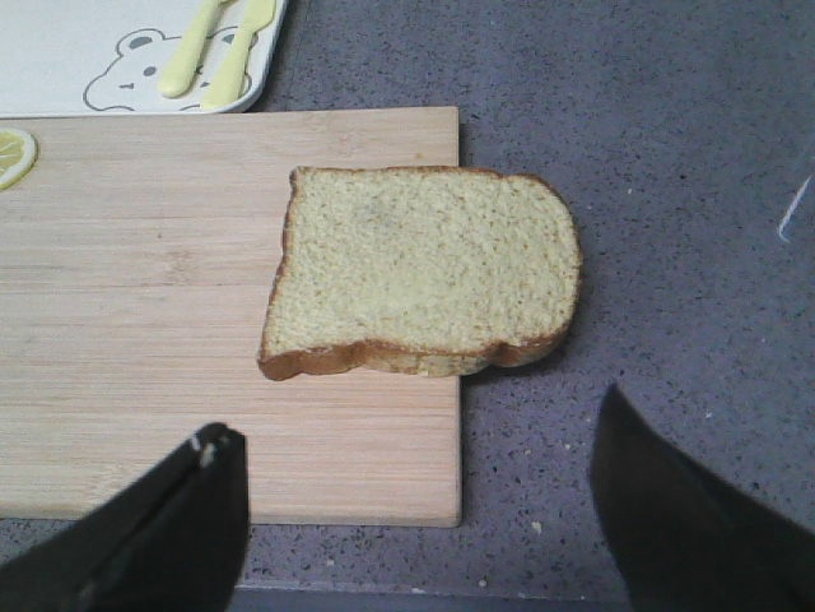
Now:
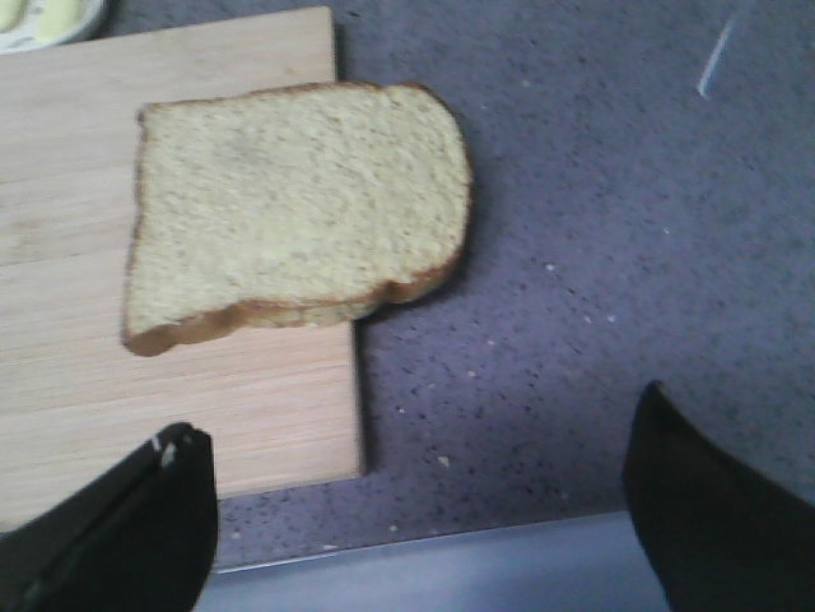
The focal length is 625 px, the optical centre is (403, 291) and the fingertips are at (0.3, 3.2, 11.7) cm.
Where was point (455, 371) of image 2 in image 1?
[551, 442]
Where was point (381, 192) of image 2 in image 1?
[498, 264]
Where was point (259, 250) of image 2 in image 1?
[386, 299]
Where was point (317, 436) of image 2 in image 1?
[419, 477]
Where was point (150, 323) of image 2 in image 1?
[286, 347]
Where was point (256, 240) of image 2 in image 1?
[384, 290]
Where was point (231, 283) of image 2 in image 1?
[359, 323]
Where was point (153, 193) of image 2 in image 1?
[298, 240]
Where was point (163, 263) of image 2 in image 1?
[301, 298]
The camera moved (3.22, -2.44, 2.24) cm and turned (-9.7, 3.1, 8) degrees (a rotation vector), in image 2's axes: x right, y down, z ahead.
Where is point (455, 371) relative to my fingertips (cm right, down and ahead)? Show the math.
Same point in image 1: (551, 442)
Lens distortion: small
Without the rotation = (551, 442) rotated by (9.7, -3.1, -8) degrees = (524, 314)
Shift in x = 524 − 455 = 69 px
Pixels from centre = 524 − 403 = 121 px
Depth = (focal length × move right − pixels from centre × move ahead) ÷ shift = (625 × 3.22 − 121 × 2.24) ÷ 69 = (2012.5 − 271.04) ÷ 69 = 1741.46 ÷ 69 = 25.2 cm
Right of the camera = (x − centre x) × depth ÷ focal length = (455 − 403) × 25.2 ÷ 625 = 2.1 cm
Down from the camera = (y − centre y) × depth ÷ focal length = (371 − 291) × 25.2 ÷ 625 = 3.2 cm
From the fingertips = (right, down, depth) − fingertips = (2.1, 3.2, 25.2) − (0.3, 3.2, 11.7) = (1.8, 0.0, 13.5) cm
Is that point where the fingertips would close? no
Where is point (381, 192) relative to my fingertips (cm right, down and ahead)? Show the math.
Same point in image 1: (498, 264)
Lens distortion: small
Without the rotation = (498, 264) rotated by (9.7, -3.1, -8) degrees = (453, 146)
Shift in x = 453 − 381 = 72 px
Pixels from centre = 453 − 403 = 50 px
Depth = (focal length × move right − pixels from centre × move ahead) ÷ shift = (625 × 3.22 − 50 × 2.24) ÷ 72 = (2012.5 − 112) ÷ 72 = 1900.5 ÷ 72 = 26.4 cm
Right of the camera = (x − centre x) × depth ÷ focal length = (381 − 403) × 26.4 ÷ 625 = -0.9 cm
Down from the camera = (y − centre y) × depth ÷ focal length = (192 − 291) × 26.4 ÷ 625 = -4.2 cm
From the fingertips = (right, down, depth) − fingertips = (-0.9, -4.2, 26.4) − (0.3, 3.2, 11.7) = (-1.2, -7.4, 14.7) cm
Is that point where the fingertips would close? no
